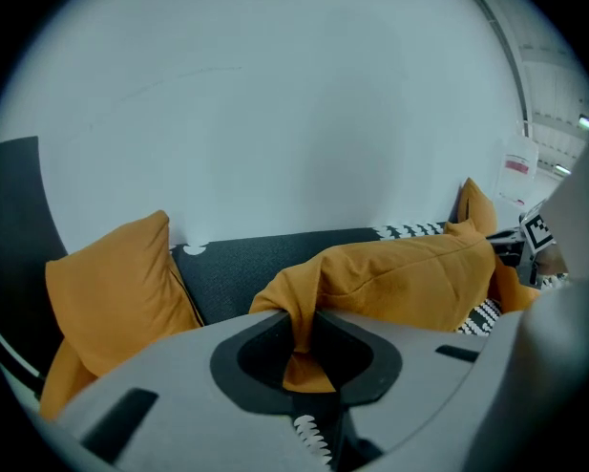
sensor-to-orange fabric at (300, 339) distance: 93 mm
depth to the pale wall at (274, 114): 168 mm
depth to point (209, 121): 152 mm
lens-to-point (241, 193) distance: 209 mm
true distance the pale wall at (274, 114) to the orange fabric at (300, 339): 263 mm
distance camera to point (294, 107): 169 mm
